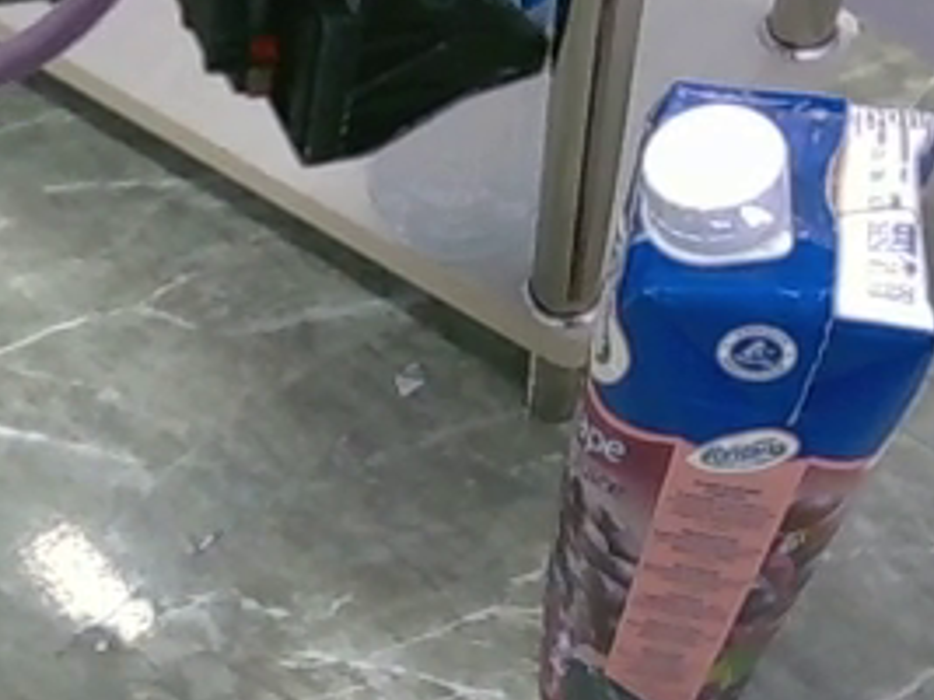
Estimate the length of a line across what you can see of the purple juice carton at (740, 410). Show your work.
True span ≈ 6.7 cm
Opposite edges: (591, 375), (884, 444)
Apparent span = √((884 - 591)² + (444 - 375)²) = 301 px
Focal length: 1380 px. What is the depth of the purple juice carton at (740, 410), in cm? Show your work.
Depth = focal length · true span / apparent span = 1380 · 6.7 / 301 = 30.7 cm
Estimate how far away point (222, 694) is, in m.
0.496
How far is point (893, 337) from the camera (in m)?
0.279
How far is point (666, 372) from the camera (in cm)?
30.3
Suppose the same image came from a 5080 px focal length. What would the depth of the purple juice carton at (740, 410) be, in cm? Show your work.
Depth = focal length · true span / apparent span = 5080 · 6.7 / 301 = 113.1 cm
